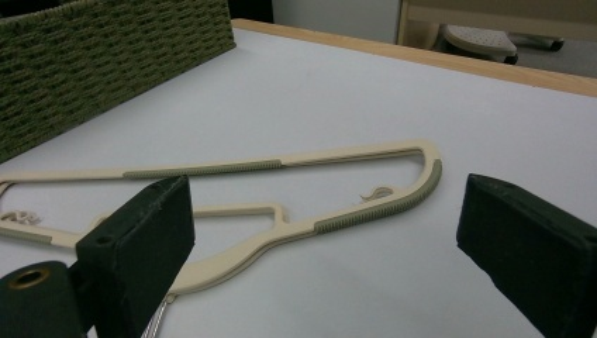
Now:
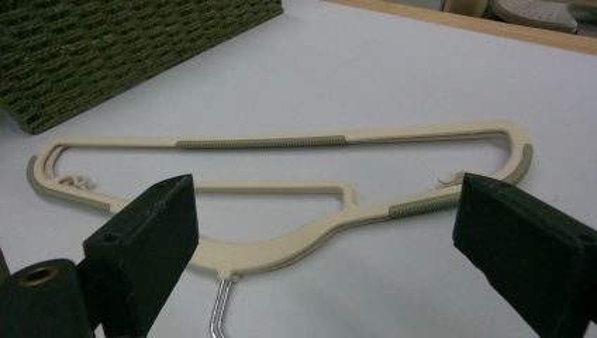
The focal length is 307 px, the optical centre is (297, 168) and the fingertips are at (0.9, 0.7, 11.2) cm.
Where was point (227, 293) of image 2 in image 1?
[161, 313]
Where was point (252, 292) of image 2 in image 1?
[186, 311]
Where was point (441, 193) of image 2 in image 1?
[361, 207]
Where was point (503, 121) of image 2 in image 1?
[420, 140]
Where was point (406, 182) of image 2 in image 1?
[333, 199]
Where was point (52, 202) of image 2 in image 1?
out of view
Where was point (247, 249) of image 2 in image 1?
[183, 271]
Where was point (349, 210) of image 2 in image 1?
[279, 228]
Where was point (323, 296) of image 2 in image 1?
[251, 310]
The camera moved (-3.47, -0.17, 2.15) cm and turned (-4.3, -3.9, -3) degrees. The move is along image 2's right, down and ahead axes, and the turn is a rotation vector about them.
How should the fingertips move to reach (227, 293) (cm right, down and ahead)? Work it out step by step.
Match in image 1: (161, 313)
Lens distortion: small
With the camera's turn undone = (161, 313) rotated by (4.3, 3.9, 3) degrees = (183, 276)
Shift in x = 183 - 227 = -44 px
Pixels from centre = 183 - 297 = -114 px
Depth = (focal length × move right - pixels from centre × move ahead) / shift = (307 × (-3.47) - (-114) × 2.15) / (-44) = (-1065.29 - (-245.1)) / (-44) = -820.19 / (-44) = 18.6 cm
Right of the camera = (x - centre x) × depth / focal length = (227 - 297) × 18.6 / 307 = -4.2 cm
Down from the camera = (y - centre y) × depth / focal length = (293 - 168) × 18.6 / 307 = 7.6 cm
Offset = (right, down, depth) - fingertips = (-4.2, 7.6, 18.6) - (0.9, 0.7, 11.2) = (-5.1, 6.9, 7.4) cm
Between the fingers? no
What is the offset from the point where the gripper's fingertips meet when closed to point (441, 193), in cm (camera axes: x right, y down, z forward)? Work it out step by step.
Match in image 1: (361, 207)
Lens distortion: small
With the camera's turn undone = (361, 207) rotated by (4.3, 3.9, 3) degrees = (381, 188)
Shift in x = 381 - 441 = -60 px
Pixels from centre = 381 - 297 = 84 px
Depth = (focal length × move right - pixels from centre × move ahead) / shift = (307 × (-3.47) - 84 × 2.15) / (-60) = (-1065.29 - 180.6) / (-60) = -1245.89 / (-60) = 20.8 cm
Right of the camera = (x - centre x) × depth / focal length = (441 - 297) × 20.8 / 307 = 9.8 cm
Down from the camera = (y - centre y) × depth / focal length = (193 - 168) × 20.8 / 307 = 1.7 cm
Offset = (right, down, depth) - fingertips = (9.8, 1.7, 20.8) - (0.9, 0.7, 11.2) = (8.9, 1.0, 9.6) cm
Between the fingers? no
